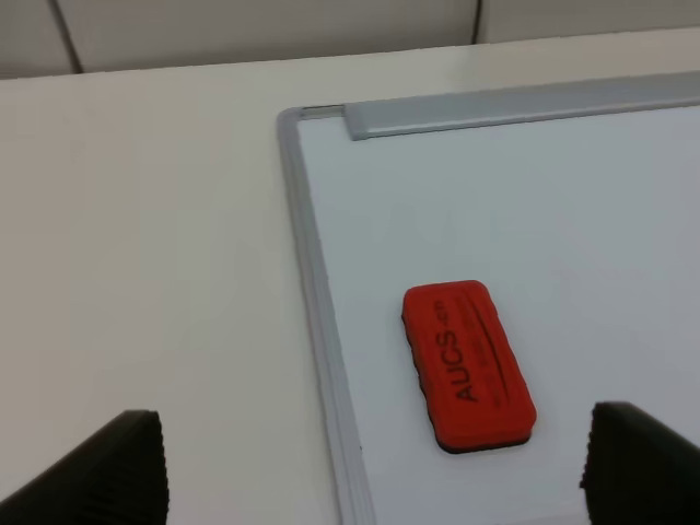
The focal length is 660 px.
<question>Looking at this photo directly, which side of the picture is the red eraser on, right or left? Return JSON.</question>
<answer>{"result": "right"}</answer>
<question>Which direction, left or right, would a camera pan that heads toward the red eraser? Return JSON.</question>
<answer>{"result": "right"}</answer>
